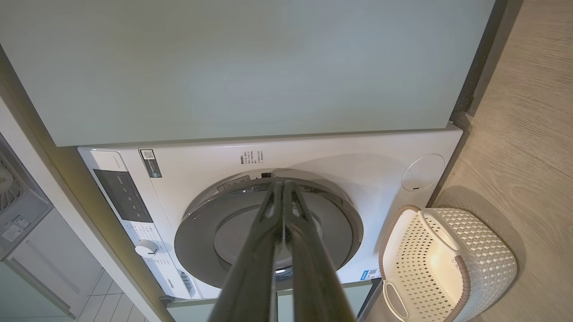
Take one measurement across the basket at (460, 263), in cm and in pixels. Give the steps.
Actual size ≈ 31.0 cm
Opposite edges: (378, 263), (516, 263)
Size in the image = 516 − 378 = 138 px
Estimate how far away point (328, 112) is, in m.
0.401
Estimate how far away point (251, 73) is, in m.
0.348
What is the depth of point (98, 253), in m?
0.510
